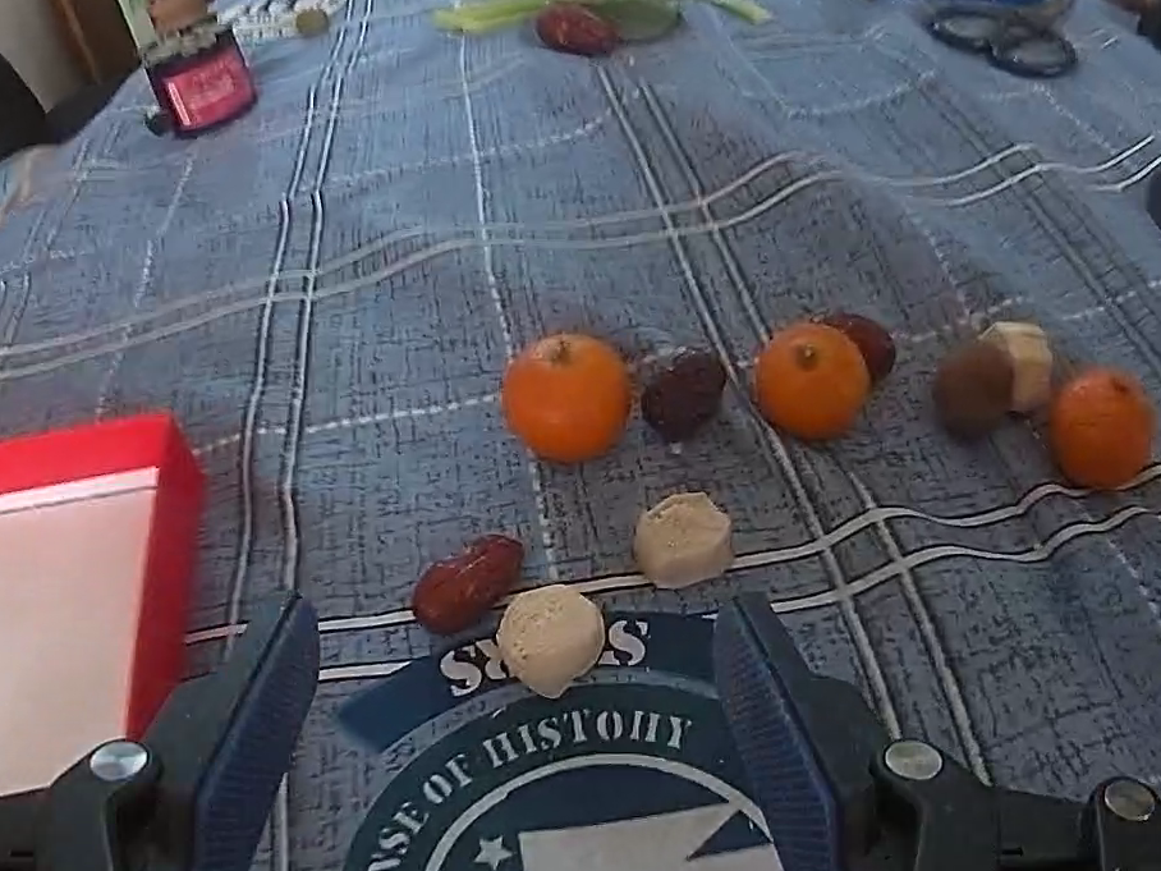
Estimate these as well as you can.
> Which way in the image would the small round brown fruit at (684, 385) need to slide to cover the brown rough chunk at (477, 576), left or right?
left
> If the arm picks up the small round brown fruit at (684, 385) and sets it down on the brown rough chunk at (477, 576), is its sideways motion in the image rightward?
no
